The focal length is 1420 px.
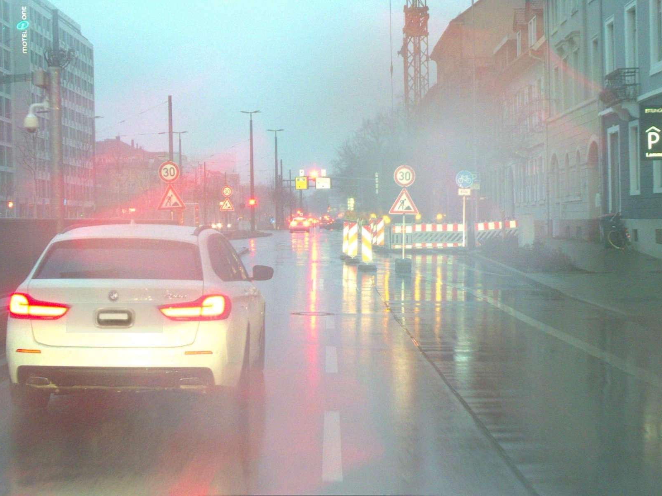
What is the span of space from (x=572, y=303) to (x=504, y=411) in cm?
1013

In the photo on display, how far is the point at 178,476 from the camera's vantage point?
951 centimetres

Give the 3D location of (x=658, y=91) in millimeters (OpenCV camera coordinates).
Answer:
(9808, -4675, 42563)

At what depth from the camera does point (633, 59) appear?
46.5m

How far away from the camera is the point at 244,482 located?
9.56m

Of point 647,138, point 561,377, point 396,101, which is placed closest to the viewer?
point 396,101

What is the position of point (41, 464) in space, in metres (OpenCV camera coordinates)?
(-1.94, 1.45, 9.50)

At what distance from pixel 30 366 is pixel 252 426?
5.09ft

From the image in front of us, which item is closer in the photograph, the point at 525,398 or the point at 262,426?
the point at 262,426

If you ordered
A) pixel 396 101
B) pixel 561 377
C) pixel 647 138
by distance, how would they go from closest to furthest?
1. pixel 396 101
2. pixel 647 138
3. pixel 561 377

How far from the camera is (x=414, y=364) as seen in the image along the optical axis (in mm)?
39791

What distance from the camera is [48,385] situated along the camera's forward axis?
31.4 ft

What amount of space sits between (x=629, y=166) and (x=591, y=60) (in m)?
3.89

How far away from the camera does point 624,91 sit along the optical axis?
44.3 meters

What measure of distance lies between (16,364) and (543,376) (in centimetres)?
4021

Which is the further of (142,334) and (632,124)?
(632,124)

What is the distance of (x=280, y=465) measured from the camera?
9.54 m

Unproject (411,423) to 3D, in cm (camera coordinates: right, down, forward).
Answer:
(226, 487, 3965)

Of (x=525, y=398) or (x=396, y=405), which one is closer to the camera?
(x=396, y=405)

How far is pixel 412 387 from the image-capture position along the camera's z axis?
3979cm

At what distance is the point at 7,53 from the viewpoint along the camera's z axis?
9.55m

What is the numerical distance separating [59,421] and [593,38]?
46770mm

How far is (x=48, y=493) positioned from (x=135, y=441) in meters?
0.68
